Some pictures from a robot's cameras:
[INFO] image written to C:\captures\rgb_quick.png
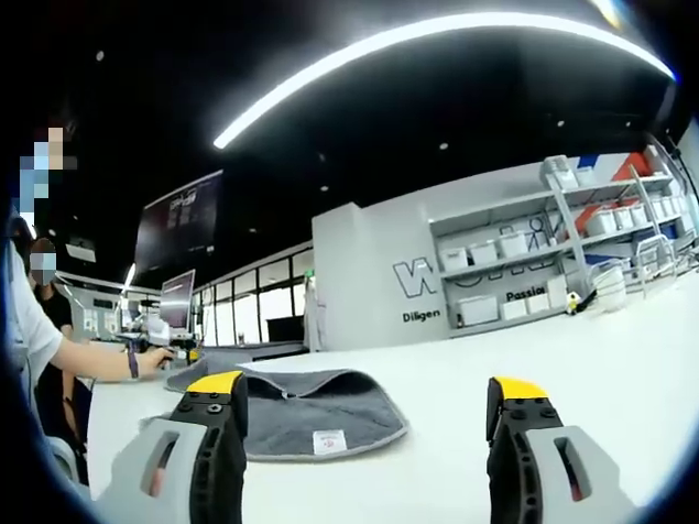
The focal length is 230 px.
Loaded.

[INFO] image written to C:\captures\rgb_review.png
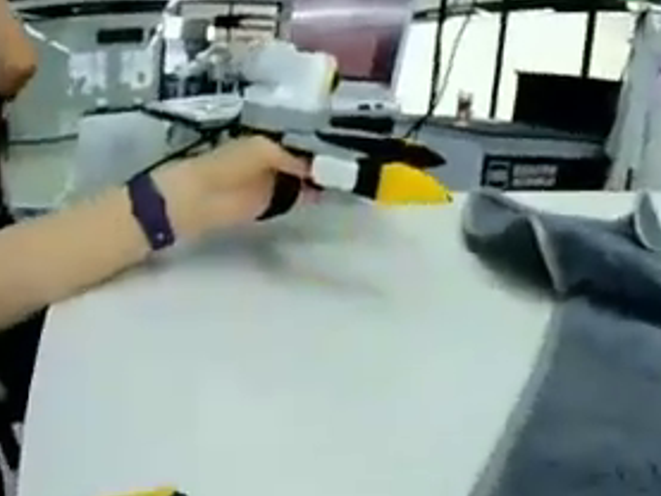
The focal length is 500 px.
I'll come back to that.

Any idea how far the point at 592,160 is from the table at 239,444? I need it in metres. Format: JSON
{"answer_m": 2.73}

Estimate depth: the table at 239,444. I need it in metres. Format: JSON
{"answer_m": 0.21}

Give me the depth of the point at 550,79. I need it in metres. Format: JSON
{"answer_m": 3.75}

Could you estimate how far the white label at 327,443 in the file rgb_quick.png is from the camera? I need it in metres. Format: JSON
{"answer_m": 0.18}

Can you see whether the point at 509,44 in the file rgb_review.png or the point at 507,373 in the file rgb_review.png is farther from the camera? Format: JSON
{"answer": "point at 509,44 in the file rgb_review.png"}

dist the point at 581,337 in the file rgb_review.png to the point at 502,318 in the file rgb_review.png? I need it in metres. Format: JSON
{"answer_m": 0.06}

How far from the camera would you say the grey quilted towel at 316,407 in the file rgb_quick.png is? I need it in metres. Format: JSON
{"answer_m": 0.29}

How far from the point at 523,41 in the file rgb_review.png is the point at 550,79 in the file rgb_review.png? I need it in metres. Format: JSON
{"answer_m": 0.60}

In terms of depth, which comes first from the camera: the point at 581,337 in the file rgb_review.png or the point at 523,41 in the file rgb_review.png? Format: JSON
{"answer": "point at 581,337 in the file rgb_review.png"}

